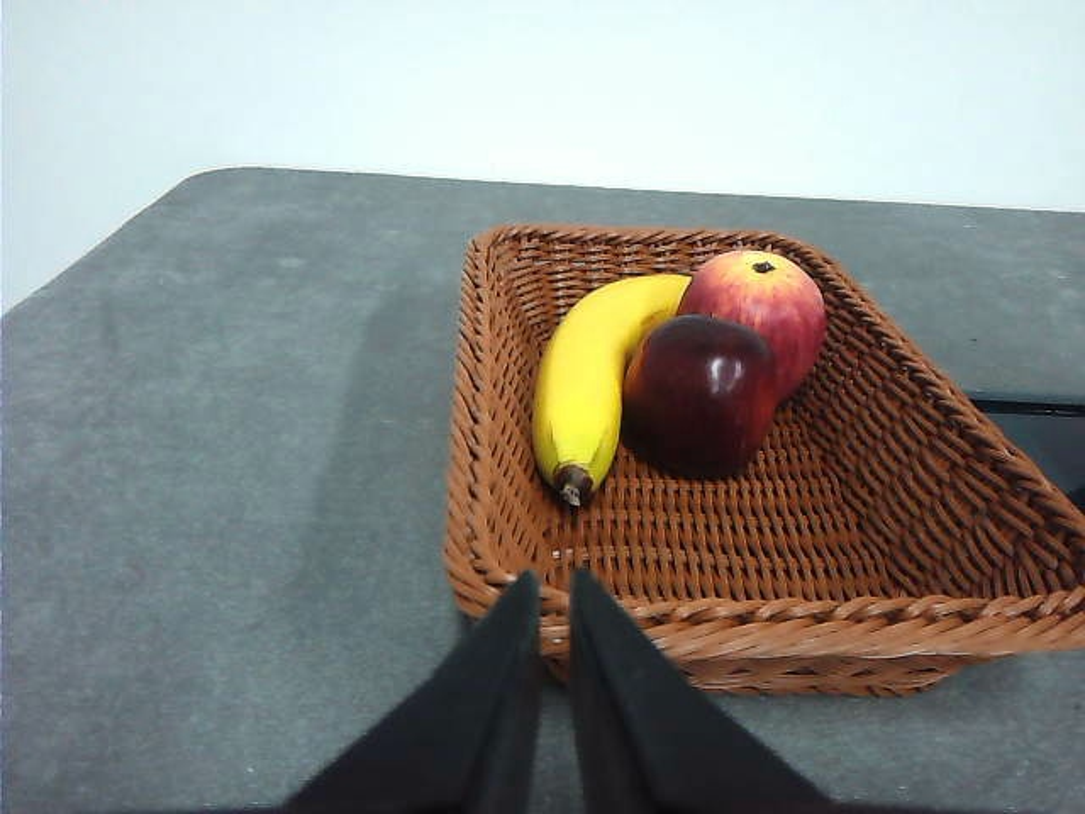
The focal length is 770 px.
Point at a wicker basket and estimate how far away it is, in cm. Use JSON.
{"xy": [890, 550], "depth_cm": 29.3}
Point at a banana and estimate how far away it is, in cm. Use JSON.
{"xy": [594, 343], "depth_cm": 34.4}
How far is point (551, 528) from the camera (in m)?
0.299
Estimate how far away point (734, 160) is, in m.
0.723
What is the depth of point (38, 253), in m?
0.738
